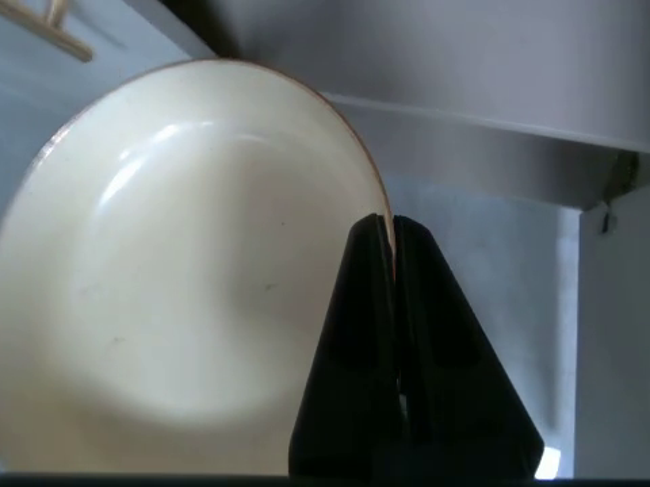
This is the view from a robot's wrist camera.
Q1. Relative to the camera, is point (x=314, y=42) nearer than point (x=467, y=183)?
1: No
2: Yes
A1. 2: Yes

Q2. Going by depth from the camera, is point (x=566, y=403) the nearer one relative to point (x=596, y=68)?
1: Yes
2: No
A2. 2: No

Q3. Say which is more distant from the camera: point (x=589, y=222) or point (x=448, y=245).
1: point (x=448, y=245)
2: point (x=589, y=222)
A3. 1: point (x=448, y=245)

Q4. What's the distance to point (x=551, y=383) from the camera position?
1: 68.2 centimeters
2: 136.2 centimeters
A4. 1: 68.2 centimeters

